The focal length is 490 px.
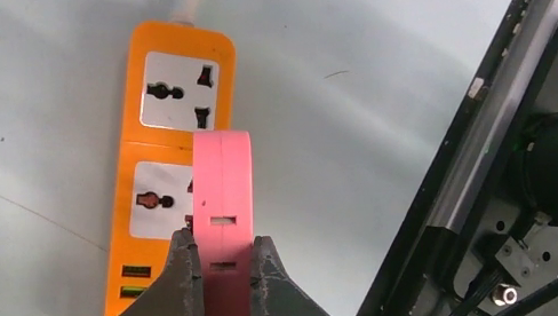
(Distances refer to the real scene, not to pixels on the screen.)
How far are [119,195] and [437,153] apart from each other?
0.626ft

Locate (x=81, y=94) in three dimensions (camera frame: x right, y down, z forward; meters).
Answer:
(-0.097, -0.031, 0.236)

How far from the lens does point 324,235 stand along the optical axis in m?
0.276

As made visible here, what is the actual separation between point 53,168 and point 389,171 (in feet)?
0.603

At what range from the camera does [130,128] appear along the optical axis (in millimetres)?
213

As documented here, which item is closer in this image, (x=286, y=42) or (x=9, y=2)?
(x=9, y=2)

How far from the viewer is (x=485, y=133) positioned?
316mm

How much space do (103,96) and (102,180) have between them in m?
0.041

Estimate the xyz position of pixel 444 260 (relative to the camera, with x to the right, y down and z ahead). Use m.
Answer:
(0.097, 0.061, 0.298)

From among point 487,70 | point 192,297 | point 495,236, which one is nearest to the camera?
point 192,297

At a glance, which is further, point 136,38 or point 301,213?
point 301,213

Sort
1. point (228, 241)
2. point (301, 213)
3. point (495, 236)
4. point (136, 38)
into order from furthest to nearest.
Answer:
1. point (495, 236)
2. point (301, 213)
3. point (136, 38)
4. point (228, 241)

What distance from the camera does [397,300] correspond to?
29.2 centimetres

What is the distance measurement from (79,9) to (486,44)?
0.793 ft

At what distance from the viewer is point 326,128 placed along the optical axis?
0.280 m

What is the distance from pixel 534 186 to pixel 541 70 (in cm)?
7.9

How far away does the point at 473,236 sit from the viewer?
0.967 ft

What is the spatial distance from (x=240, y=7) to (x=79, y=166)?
4.67 inches

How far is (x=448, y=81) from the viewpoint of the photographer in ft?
1.016

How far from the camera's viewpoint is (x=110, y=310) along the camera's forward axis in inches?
8.10

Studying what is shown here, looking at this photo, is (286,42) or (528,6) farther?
(528,6)

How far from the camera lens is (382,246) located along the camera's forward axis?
0.289 meters

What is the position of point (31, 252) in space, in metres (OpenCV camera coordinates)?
(-0.119, 0.045, 0.224)
